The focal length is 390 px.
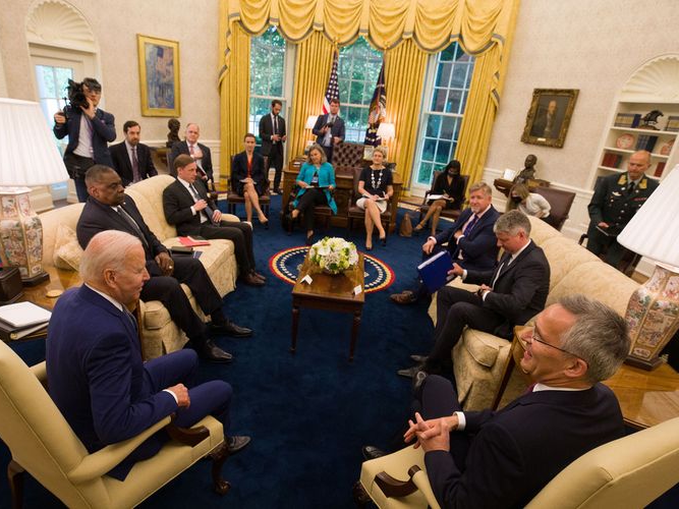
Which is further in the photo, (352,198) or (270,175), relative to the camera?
(270,175)

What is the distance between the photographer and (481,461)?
3.92ft

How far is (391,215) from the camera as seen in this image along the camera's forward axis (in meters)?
5.68

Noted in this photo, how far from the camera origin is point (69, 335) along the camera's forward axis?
1.23m

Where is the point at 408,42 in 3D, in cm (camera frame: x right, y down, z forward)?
(125, -390, 731)

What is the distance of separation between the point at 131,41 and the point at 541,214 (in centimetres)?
621

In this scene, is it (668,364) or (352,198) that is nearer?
(668,364)

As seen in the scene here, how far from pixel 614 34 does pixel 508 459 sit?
6.75m

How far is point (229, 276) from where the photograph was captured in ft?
11.9

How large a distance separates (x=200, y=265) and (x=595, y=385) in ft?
8.04

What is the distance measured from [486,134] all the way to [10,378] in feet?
24.6

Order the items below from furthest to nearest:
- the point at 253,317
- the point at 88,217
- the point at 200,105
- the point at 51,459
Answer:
the point at 200,105 → the point at 253,317 → the point at 88,217 → the point at 51,459

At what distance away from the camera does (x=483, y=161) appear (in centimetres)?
731

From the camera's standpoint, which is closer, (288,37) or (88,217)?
(88,217)

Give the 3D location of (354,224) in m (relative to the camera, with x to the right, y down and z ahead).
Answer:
(0.21, -0.44, 5.74)

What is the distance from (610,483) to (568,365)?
0.36 metres

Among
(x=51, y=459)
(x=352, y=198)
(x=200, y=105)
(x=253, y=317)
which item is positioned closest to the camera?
(x=51, y=459)

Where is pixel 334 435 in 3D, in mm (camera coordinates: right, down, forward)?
(-35, 1046, 2279)

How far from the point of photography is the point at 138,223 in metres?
2.88

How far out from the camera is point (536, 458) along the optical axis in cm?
114

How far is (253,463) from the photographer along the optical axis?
203cm

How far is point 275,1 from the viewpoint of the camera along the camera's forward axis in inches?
266

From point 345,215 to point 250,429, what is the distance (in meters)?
3.95
